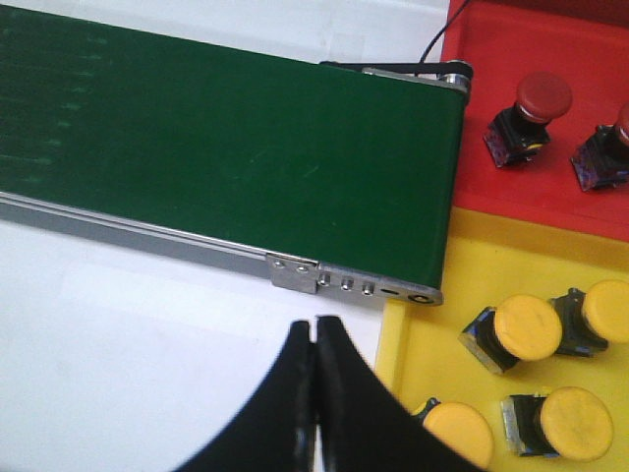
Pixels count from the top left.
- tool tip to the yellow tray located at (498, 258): 29.3 centimeters
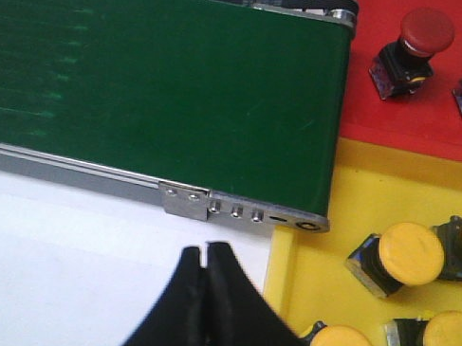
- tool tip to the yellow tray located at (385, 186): 29.5 centimeters
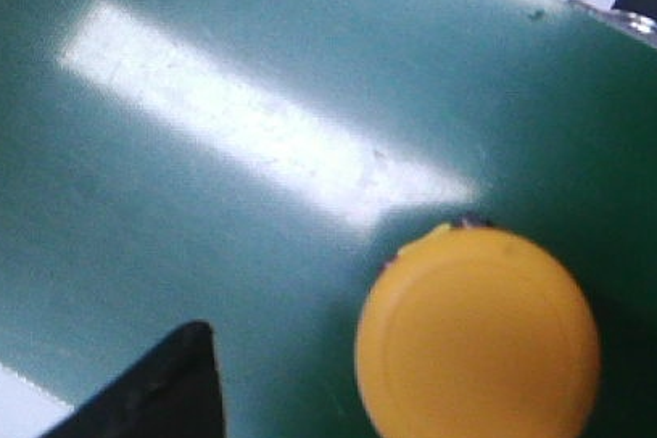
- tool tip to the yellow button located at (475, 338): 3.0 centimeters
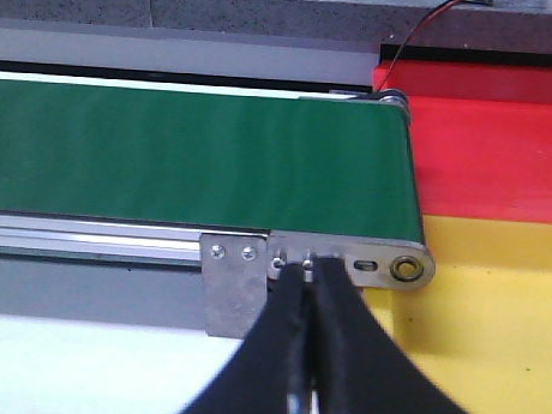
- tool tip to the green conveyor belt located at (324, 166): 23.0 centimeters
